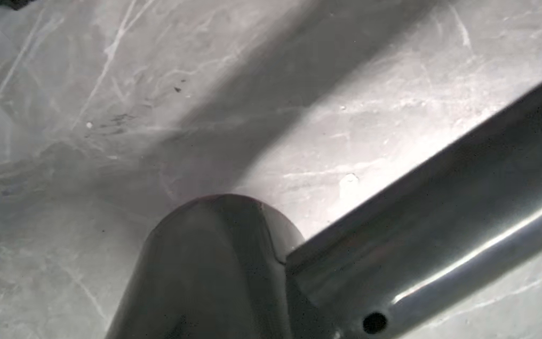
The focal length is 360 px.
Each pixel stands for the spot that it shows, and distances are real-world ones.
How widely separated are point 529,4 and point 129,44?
0.645 ft

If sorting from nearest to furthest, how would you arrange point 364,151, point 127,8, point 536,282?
point 127,8 < point 364,151 < point 536,282

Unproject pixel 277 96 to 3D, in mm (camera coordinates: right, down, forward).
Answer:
(2, -34, 183)

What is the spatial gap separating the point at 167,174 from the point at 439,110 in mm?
143

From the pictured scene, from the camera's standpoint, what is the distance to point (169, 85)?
0.18 m

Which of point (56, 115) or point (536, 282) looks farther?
point (536, 282)

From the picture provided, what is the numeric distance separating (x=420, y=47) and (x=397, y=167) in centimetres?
5.7

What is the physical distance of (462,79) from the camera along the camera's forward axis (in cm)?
19.2

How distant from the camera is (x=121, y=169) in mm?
179

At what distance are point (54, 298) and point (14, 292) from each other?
2.2 cm

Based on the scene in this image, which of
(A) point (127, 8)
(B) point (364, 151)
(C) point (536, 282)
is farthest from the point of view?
(C) point (536, 282)

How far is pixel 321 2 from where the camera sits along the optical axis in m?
0.18

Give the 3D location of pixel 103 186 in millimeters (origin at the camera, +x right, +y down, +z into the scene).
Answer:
(-88, 8, 179)

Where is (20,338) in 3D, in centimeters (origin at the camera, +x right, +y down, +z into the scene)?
(-14.0, 8.9, 18.4)

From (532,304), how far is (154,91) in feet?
0.76

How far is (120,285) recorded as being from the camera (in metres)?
0.19

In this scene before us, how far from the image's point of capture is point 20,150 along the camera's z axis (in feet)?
0.56

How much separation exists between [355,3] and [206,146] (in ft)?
0.32

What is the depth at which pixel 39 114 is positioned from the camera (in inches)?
6.71

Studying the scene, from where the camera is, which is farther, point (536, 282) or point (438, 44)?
point (536, 282)

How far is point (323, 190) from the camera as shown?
0.629 feet

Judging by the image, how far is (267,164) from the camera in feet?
0.61

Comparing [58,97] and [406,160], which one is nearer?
[58,97]
